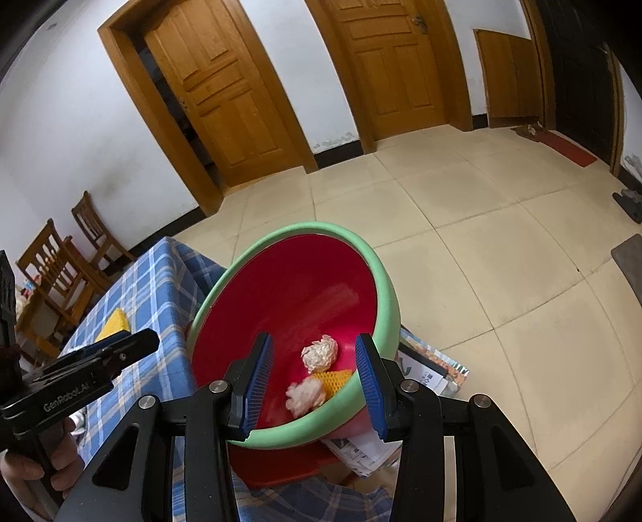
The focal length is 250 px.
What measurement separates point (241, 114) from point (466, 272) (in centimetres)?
184.9

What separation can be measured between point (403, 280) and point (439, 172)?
2.622 feet

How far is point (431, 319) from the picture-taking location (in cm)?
70.9

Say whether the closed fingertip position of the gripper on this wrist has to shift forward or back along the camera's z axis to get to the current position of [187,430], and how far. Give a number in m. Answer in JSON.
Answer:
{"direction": "back", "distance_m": 0.076}

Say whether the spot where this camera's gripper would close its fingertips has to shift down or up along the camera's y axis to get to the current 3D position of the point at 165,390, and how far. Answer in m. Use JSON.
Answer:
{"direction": "down", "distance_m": 0.070}

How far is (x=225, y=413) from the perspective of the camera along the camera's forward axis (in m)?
0.067

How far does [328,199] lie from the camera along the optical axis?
1.376 meters

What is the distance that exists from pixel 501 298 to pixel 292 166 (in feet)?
5.787

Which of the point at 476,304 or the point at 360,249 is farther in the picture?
the point at 476,304

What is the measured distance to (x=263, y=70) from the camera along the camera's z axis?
115.7cm

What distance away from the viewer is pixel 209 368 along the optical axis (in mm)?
278

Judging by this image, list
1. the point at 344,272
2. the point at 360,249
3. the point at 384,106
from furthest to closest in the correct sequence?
the point at 384,106, the point at 344,272, the point at 360,249

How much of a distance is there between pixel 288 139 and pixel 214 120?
0.665m

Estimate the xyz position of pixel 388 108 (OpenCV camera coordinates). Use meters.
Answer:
(0.566, -1.293, 1.560)

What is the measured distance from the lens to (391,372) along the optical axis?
87 millimetres

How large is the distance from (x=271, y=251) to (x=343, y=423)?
0.227 m

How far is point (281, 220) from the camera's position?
1407mm

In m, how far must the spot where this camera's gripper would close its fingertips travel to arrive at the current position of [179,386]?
0.144

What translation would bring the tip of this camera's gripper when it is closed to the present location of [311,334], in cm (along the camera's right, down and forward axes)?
(-0.9, 7.2, 31.5)

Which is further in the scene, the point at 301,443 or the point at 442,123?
the point at 442,123

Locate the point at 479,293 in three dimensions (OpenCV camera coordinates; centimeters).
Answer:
(54.0, 6.1, 69.0)

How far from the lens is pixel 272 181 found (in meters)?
1.855

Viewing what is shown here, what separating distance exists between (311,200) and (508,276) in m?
1.121

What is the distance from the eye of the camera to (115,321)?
0.273 meters

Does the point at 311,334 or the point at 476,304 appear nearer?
the point at 311,334

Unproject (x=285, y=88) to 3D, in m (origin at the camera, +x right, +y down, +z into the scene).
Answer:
(-0.193, -1.188, 1.247)

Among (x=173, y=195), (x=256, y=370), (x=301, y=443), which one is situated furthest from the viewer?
(x=173, y=195)
